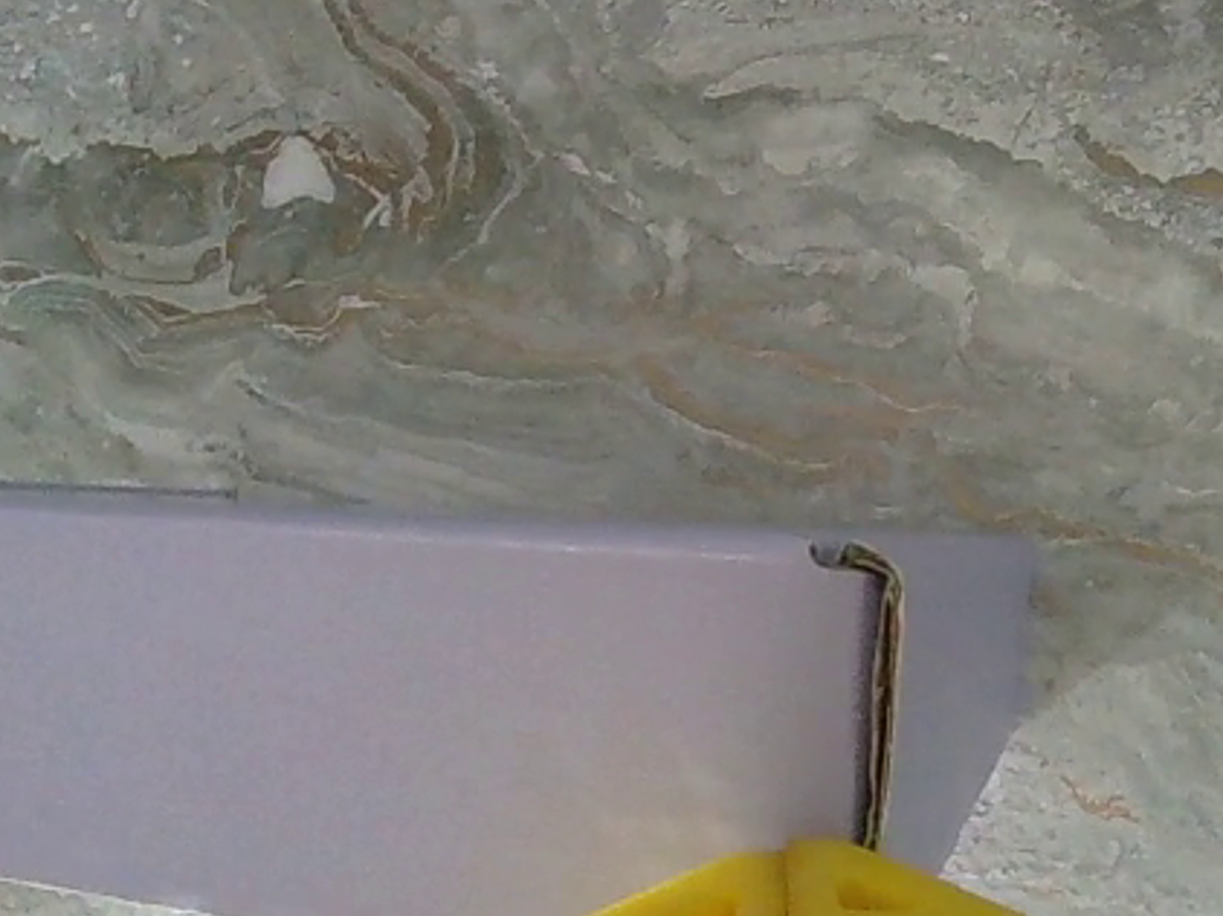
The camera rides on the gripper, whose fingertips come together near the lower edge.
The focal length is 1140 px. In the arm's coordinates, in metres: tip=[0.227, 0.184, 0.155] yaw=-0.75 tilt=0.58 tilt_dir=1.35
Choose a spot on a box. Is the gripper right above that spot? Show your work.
Box: at (418, 734)
Spot straight below the gripper: (994, 693)
Error right in the picture ≈ -0.035 m
Error up in the picture ≈ 0.013 m, ignoring height (the point only appears below the landing spot because of the viewpoint)
Picture right, in the arm's axes = (cos(yaw), sin(yaw)) = (cos(-0.75), sin(-0.75)) = (0.732, -0.682)
Picture up, in the arm's axes = (-sin(yaw), cos(yaw)) = (0.682, 0.732)
Move = error right × picture right + error up × picture up = -0.035 × (0.732, -0.682) + 0.013 × (0.682, 0.732) = (-0.017, 0.033) m
Goal = tip + move = (0.227, 0.184) + (-0.017, 0.033) = (0.210, 0.217) m
Distance to move = √((-0.017)² + 0.033²) = 0.037 m
Lined up (within 0.02 m)? 0.037 ≥ 0.02, so no
